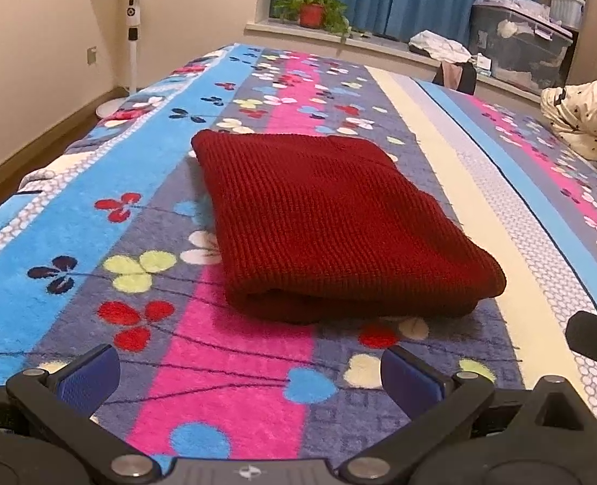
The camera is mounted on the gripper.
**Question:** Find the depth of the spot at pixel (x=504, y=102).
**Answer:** Depth: 6.7 feet.

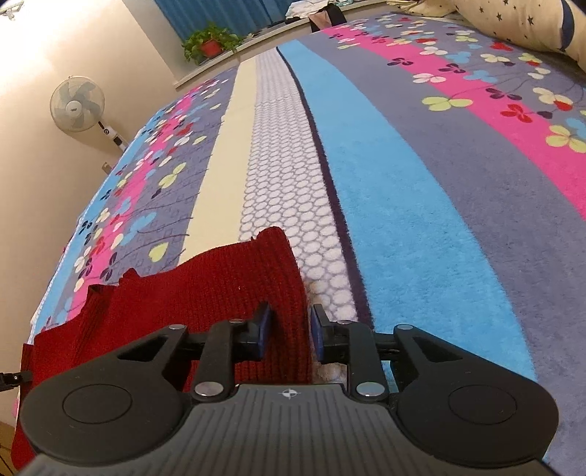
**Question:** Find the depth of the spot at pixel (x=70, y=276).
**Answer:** Depth: 1.6 feet.

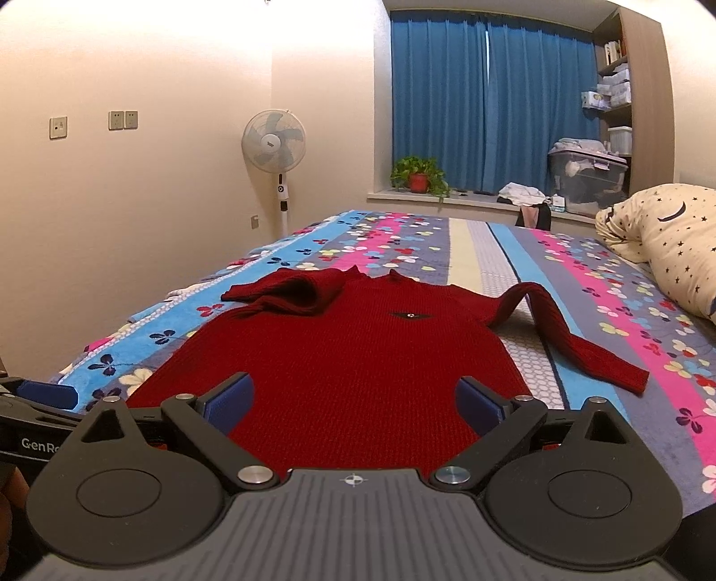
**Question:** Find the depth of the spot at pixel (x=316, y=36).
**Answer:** Depth: 6.4 feet.

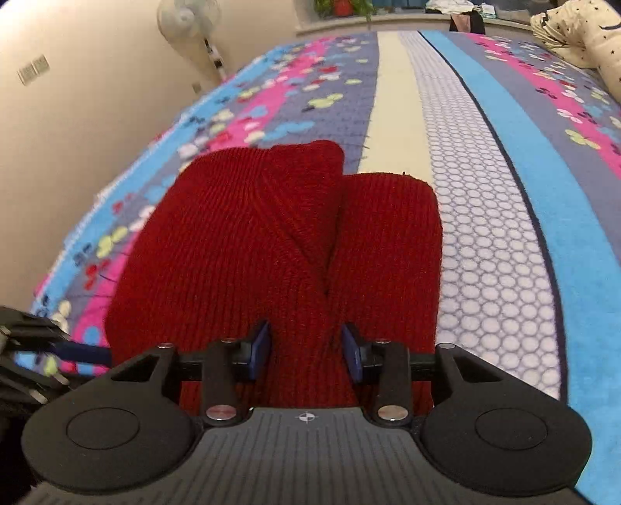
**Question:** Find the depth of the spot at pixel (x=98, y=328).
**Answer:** Depth: 1.0 feet.

